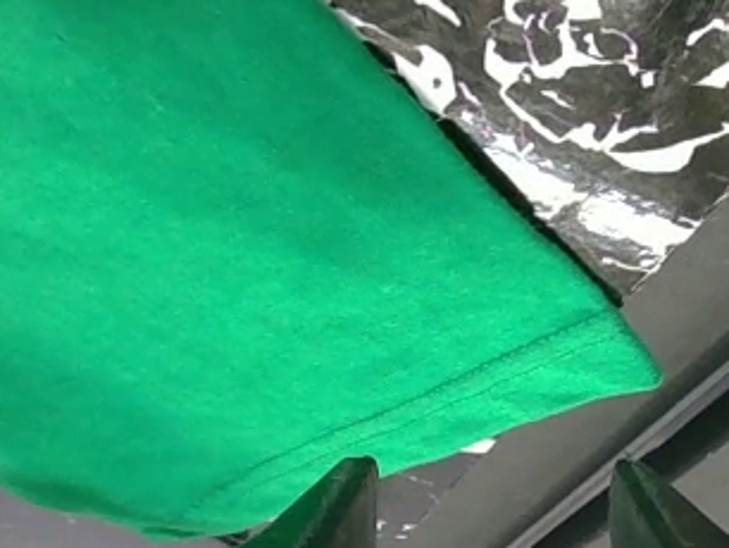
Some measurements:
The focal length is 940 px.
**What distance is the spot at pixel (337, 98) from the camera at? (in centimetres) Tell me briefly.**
The spot at pixel (337, 98) appears at a camera distance of 16 centimetres.

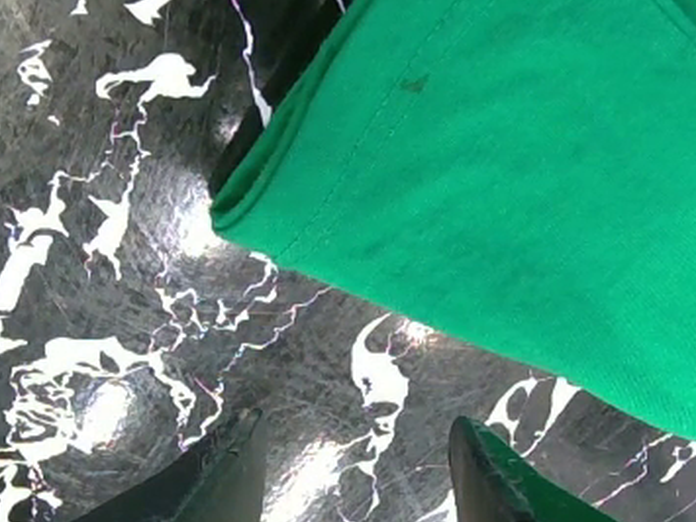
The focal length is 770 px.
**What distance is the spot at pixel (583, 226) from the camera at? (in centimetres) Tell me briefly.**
The spot at pixel (583, 226) appears at a camera distance of 20 centimetres.

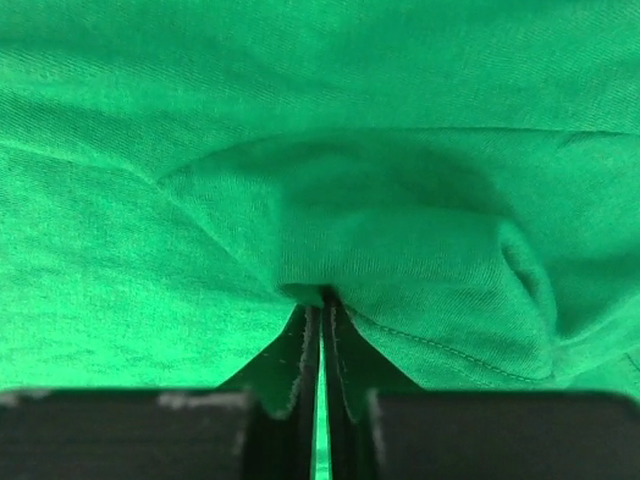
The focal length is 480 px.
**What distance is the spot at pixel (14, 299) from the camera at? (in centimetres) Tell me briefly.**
The spot at pixel (14, 299) appears at a camera distance of 14 centimetres.

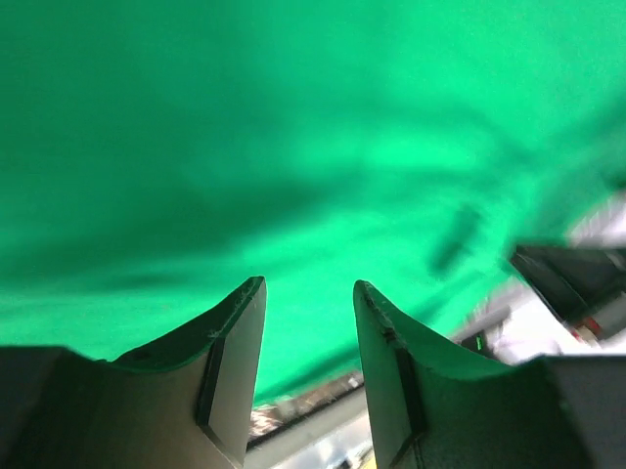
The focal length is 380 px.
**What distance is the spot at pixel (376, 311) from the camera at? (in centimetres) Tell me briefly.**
The spot at pixel (376, 311) appears at a camera distance of 11 centimetres.

